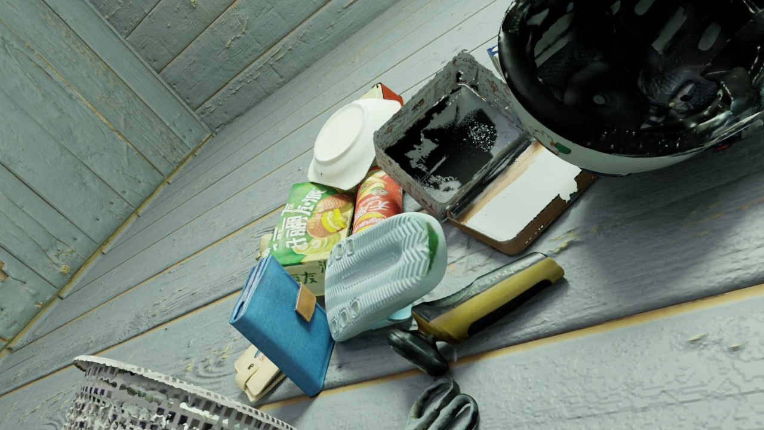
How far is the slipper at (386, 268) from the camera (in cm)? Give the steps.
Opposite edges: (324, 292), (447, 253)
Real span across the view ≈ 13.6 cm
Span in the image = sqrt((447 - 324)^2 + (292 - 253)^2) = 129 px
Focal length ≈ 550 px
Distance = focal length * real span / span in the image = 550 * 13.6 / 129 = 58.0 cm
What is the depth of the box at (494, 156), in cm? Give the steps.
Opposite edges: (413, 95), (546, 229)
Real span across the view ≈ 22.7 cm
Span in the image = sqrt((546 - 413)^2 + (229 - 95)^2) = 189 px
Distance = focal length * real span / span in the image = 550 * 22.7 / 189 = 66.1 cm
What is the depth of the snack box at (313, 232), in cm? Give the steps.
Opposite edges: (354, 187), (310, 291)
Real span across the view ≈ 16.7 cm
Span in the image = sqrt((354 - 310)^2 + (291 - 187)^2) = 113 px
Distance = focal length * real span / span in the image = 550 * 16.7 / 113 = 81.3 cm
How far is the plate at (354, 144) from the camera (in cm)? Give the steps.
Opposite edges: (371, 98), (326, 185)
Real span across the view ≈ 15.4 cm
Span in the image = sqrt((371 - 326)^2 + (185 - 98)^2) = 98 px
Distance = focal length * real span / span in the image = 550 * 15.4 / 98 = 86.4 cm
